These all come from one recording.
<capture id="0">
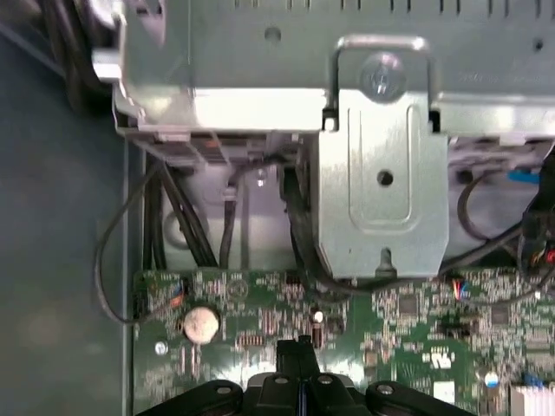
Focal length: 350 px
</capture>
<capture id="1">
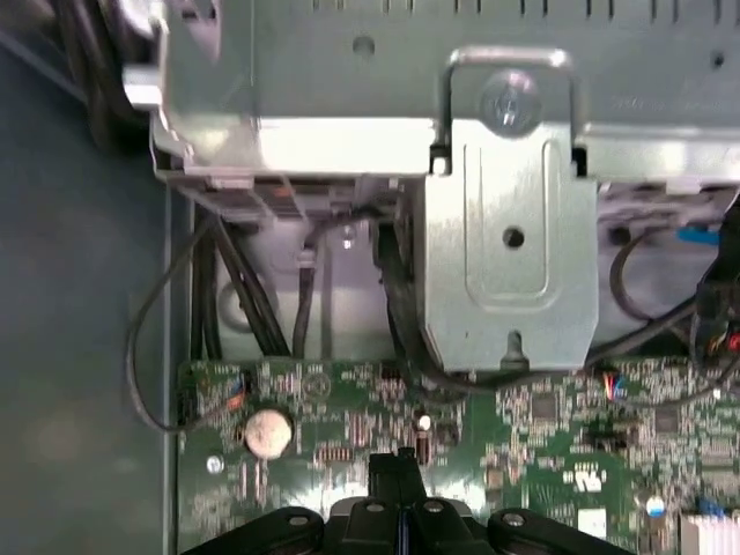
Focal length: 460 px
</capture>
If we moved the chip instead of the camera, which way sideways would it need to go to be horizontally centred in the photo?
left
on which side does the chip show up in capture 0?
right
